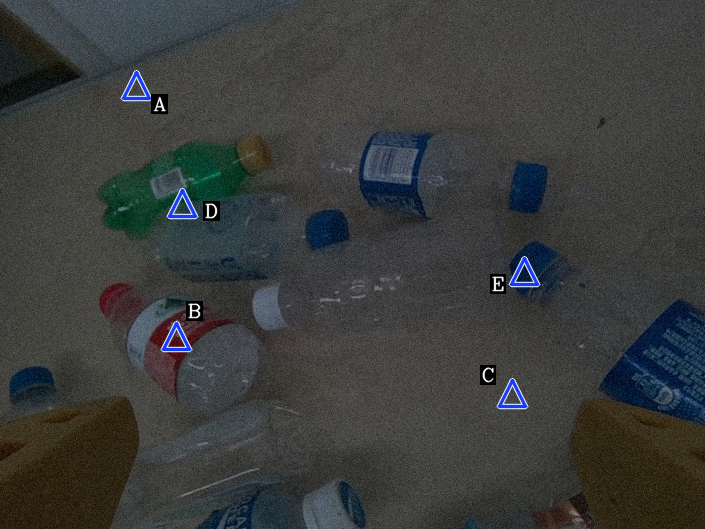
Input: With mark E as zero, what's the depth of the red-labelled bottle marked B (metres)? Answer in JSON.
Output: {"result_m": 0.039}
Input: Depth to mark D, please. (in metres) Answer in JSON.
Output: {"result_m": 0.348}
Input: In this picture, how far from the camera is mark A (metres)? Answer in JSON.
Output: {"result_m": 0.559}
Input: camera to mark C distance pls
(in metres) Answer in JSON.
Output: {"result_m": 0.248}
